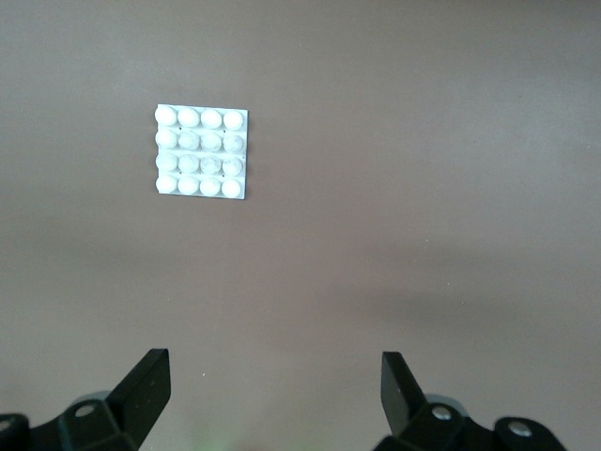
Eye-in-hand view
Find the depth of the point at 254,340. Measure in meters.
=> 0.590 metres
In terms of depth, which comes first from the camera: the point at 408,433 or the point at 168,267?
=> The point at 408,433
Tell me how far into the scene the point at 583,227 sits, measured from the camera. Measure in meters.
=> 0.544 metres
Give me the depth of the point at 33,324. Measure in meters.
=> 0.589 metres
